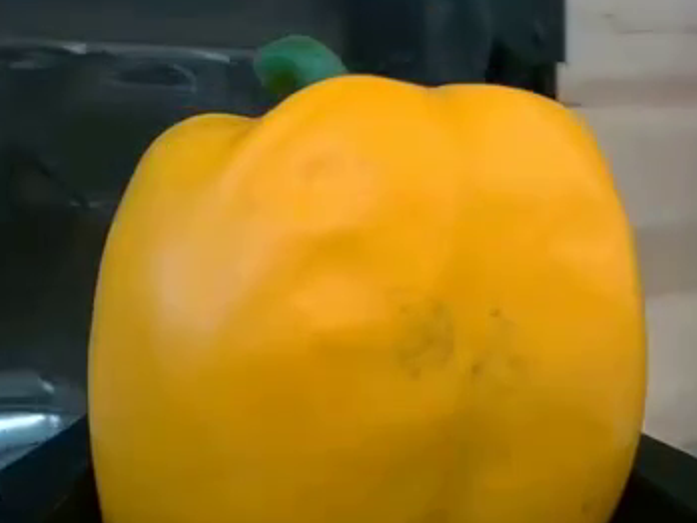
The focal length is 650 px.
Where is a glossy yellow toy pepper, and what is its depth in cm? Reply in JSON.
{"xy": [366, 344], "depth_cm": 6.8}
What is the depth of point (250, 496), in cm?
7.0
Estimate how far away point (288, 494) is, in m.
0.070
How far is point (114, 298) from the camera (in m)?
0.074
